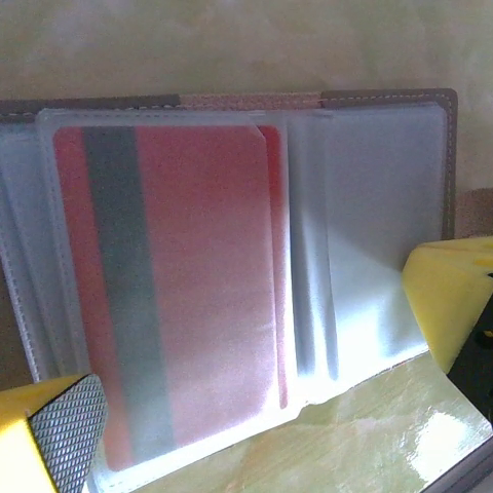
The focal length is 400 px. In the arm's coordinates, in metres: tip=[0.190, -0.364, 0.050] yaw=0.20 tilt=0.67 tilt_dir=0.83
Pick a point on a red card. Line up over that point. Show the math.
Red card: at (201, 298)
Going straight down, the gripper lands at: (251, 338)
Gap right in the picture ~ -0.014 m
Gap up in the picture ~ 0.014 m
Picture right, in the arm's axes = (cos(yaw), sin(yaw)) = (cos(0.20), sin(0.20)) = (0.980, 0.199)
Picture up, in the arm's axes = (-sin(yaw), cos(yaw)) = (-0.199, 0.980)
Move = gap right * picture right + gap up * picture up = -0.014 * (0.980, 0.199) + 0.014 * (-0.199, 0.980) = (-0.017, 0.011) m
Goal = tip + move = (0.190, -0.364) + (-0.017, 0.011) = (0.173, -0.353) m
Length of the move = sqrt((-0.017)**2 + 0.011**2) = 0.02025 m
Lined up before the move (within 0.02 m)? 0.02025 >= 0.02, so no
